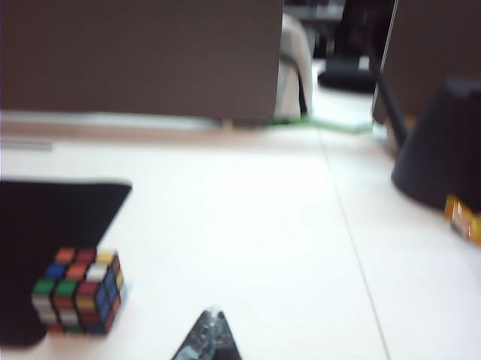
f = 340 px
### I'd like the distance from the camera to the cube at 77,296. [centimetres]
29.1

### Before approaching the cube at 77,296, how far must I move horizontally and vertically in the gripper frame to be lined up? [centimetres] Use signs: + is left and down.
(13.5, 15.6)

